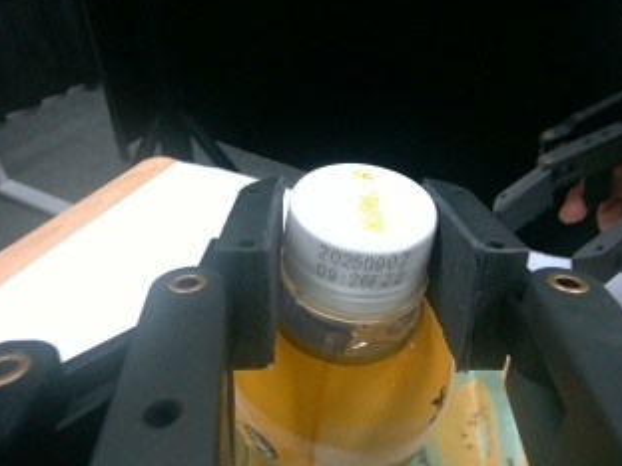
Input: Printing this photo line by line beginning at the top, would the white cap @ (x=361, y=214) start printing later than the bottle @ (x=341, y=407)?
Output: no
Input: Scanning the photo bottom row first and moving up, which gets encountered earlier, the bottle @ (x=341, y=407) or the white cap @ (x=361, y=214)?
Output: the bottle
